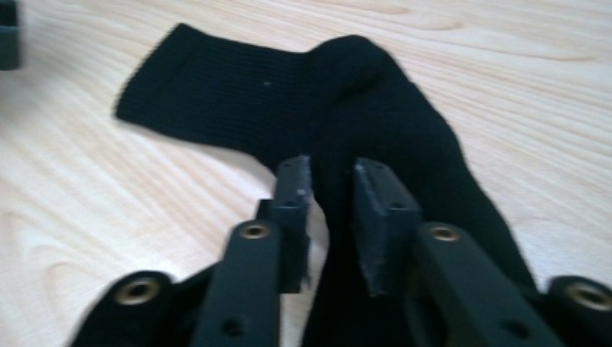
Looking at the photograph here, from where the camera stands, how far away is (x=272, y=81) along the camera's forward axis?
0.553ft

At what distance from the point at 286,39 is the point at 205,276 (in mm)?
165

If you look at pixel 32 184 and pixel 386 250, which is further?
pixel 32 184

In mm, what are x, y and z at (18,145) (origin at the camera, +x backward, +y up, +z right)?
(-178, 16, -164)

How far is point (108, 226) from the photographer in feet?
0.47

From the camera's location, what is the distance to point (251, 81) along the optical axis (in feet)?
0.56

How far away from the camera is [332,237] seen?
0.10 metres

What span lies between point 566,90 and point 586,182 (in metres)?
0.05

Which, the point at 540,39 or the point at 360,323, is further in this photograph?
the point at 540,39

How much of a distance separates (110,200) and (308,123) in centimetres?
10.2

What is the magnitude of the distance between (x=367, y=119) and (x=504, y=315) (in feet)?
0.32

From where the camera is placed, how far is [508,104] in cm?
14.8

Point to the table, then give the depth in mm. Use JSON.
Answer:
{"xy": [87, 210], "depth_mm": 149}

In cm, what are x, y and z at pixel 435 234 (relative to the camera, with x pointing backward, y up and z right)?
(-7.0, -1.4, 2.9)

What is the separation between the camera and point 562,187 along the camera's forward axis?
12.5cm

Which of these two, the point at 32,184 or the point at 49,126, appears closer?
the point at 32,184

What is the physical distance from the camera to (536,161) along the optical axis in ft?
0.43

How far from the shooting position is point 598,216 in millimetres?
117

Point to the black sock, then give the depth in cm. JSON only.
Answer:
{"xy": [376, 123], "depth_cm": 13.1}
